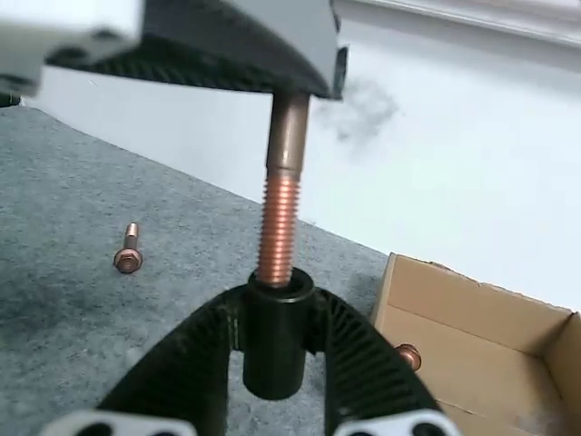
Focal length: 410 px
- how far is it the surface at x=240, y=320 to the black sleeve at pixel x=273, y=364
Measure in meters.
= 0.015
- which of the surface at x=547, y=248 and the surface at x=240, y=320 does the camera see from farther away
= surface at x=547, y=248
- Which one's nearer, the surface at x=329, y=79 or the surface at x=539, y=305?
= surface at x=329, y=79
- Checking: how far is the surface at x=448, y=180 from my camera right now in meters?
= 0.416
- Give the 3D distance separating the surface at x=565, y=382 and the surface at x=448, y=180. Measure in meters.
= 0.202
